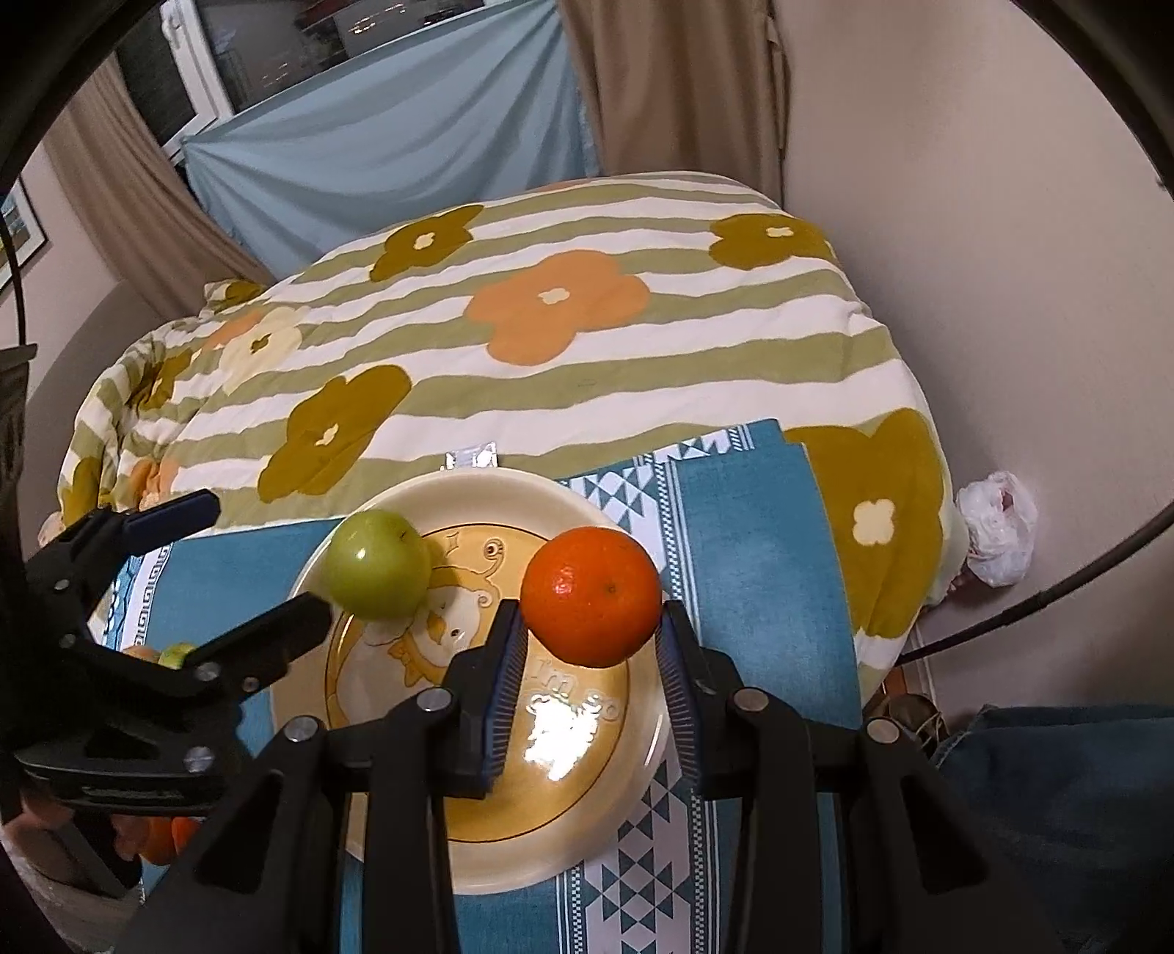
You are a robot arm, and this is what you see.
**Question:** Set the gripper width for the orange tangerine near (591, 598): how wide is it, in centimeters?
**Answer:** about 3.4 cm

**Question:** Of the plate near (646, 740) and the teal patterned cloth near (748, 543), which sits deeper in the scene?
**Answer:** the teal patterned cloth

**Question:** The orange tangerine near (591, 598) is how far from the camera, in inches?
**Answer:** about 3.9 in

